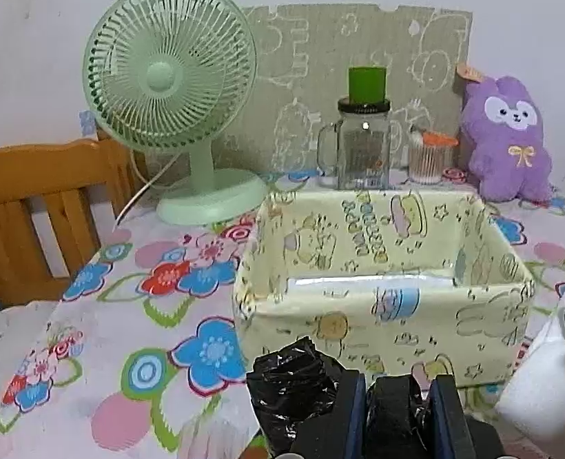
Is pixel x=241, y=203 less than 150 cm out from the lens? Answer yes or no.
yes
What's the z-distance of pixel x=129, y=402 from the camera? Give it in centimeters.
approximately 31.1 cm
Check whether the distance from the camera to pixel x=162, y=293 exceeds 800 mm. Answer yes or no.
no
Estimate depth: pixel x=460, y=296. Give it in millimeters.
approximately 236 mm
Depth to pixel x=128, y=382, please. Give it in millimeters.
approximately 329 mm
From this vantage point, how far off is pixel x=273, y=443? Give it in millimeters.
approximately 116 mm
